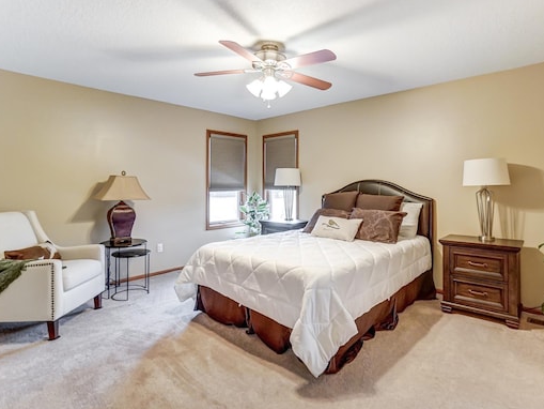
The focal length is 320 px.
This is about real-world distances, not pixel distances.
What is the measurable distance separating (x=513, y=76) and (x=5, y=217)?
534 centimetres

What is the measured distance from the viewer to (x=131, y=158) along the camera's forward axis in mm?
4520

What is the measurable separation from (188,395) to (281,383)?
583mm

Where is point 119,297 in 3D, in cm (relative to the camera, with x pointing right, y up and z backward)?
(-179, -109, -393)

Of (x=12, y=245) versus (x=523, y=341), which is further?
(x=12, y=245)

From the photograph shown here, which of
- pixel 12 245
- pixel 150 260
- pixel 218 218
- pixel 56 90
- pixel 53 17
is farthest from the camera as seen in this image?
pixel 218 218

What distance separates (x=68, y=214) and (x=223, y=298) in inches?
94.0

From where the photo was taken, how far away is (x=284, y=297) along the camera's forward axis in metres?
2.31

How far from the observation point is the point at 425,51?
9.24 ft

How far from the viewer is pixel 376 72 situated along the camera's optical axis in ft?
11.0

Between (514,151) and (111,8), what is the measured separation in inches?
151

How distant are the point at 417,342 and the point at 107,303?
3235mm

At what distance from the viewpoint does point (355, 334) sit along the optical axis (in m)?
2.23

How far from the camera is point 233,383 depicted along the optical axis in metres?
2.13

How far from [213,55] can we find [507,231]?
3495 millimetres

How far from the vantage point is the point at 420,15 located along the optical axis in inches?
87.3

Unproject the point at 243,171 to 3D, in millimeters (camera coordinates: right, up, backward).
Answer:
(-504, 594, -5825)

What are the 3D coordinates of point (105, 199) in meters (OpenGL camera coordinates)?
(-1.91, 0.06, -3.84)

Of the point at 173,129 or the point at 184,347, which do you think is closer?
the point at 184,347

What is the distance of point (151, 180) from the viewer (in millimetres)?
4704

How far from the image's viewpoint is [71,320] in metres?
3.23

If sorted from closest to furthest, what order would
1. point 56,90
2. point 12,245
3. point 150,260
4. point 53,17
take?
point 53,17
point 12,245
point 56,90
point 150,260
